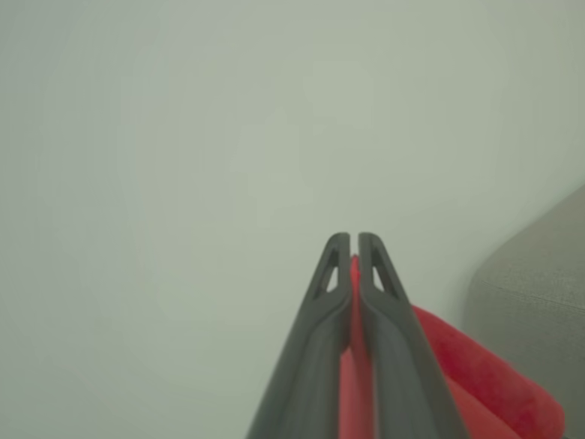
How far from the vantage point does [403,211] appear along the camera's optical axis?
58.8 cm

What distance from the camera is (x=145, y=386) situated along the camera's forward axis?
1.611 ft

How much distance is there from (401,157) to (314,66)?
0.647ft

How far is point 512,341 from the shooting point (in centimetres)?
50.0

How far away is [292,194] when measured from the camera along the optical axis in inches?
20.53

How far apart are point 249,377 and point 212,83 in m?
0.39

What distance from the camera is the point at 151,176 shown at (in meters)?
0.46

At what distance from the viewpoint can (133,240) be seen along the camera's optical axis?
0.47m

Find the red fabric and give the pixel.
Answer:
(496, 383)

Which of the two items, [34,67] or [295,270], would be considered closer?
[34,67]

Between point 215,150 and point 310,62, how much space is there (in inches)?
6.93

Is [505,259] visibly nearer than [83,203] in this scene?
No

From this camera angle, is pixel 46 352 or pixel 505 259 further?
pixel 505 259

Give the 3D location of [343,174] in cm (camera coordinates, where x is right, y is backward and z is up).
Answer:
(7.5, -54.2, 6.6)

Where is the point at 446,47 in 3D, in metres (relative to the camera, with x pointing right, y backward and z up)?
(0.256, -0.568, 0.289)

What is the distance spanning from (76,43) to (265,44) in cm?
20.5

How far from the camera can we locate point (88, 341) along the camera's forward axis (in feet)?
1.53

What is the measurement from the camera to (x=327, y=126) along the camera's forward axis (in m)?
0.52
